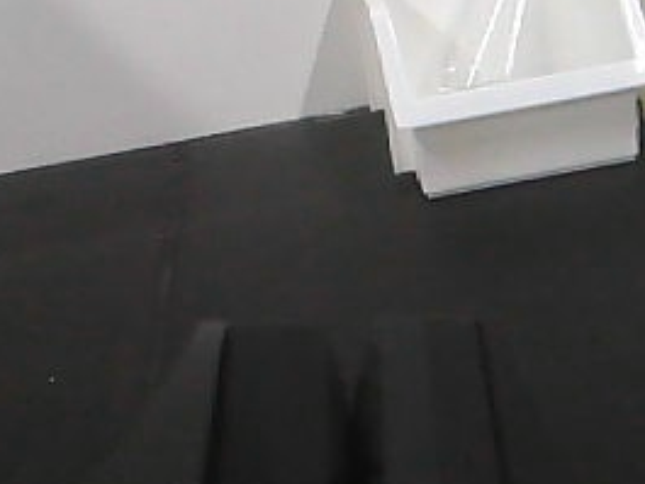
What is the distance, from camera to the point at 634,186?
0.674 meters

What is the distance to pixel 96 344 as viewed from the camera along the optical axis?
2.015 feet

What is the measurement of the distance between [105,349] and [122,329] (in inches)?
0.68

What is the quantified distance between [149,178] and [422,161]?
0.223 metres

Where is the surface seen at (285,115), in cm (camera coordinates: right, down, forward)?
(-2.7, -9.6, 90.5)

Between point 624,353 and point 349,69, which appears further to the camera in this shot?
point 349,69

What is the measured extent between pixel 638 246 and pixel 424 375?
0.520 metres

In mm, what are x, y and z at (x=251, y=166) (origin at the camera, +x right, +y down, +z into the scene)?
(-48, -51, 816)

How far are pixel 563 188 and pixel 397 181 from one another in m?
0.107

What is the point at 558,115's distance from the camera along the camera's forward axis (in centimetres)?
68.8

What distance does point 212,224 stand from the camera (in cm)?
73.2

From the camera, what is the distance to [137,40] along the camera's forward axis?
874 mm

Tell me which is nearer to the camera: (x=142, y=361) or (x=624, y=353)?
(x=624, y=353)

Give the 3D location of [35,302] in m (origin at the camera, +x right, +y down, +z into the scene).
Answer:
(-0.157, 0.032, 0.675)

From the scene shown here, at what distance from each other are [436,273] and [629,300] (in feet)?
0.338

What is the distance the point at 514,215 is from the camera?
66.4 centimetres

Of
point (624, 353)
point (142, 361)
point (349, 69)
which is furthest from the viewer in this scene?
point (349, 69)

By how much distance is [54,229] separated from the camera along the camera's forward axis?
769 millimetres

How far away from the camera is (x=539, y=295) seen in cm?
57.5

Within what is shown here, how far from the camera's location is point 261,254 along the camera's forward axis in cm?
68.1

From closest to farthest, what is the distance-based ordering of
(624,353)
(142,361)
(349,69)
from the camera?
(624,353) → (142,361) → (349,69)

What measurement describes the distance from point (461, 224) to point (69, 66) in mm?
358
